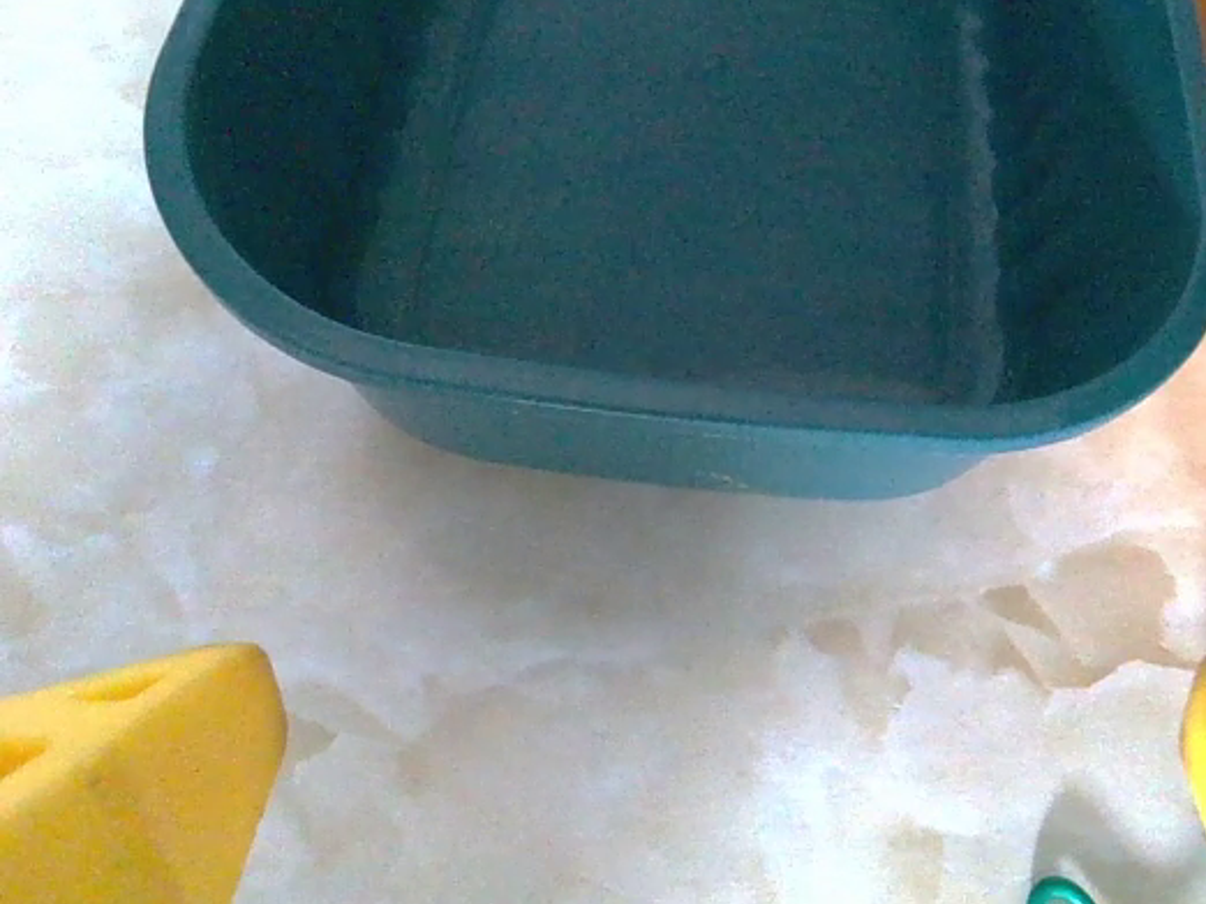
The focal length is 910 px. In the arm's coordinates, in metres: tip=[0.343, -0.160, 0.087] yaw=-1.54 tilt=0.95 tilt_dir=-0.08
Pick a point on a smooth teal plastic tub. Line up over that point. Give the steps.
Smooth teal plastic tub: pixel (675, 144)
Spot straight below the gripper: (668, 758)
Gap right in the picture ≈ -0.003 m
Gap up in the picture ≈ 0.133 m
Picture right, in the arm's axes = (cos(yaw), sin(yaw)) = (cos(-1.54), sin(-1.54)) = (0.031, -1.000)
Picture up, in the arm's axes = (-sin(yaw), cos(yaw)) = (1.000, 0.031)
Move = gap right × picture right + gap up × picture up = -0.003 × (0.031, -1.000) + 0.133 × (1.000, 0.031) = (0.133, 0.007) m
Goal = tip + move = (0.343, -0.160) + (0.133, 0.007) = (0.476, -0.153) m
Length of the move = √(0.133² + 0.007²) = 0.133 m
Lined up to begin with (within 0.02 m)? 0.133 ≥ 0.02, so no
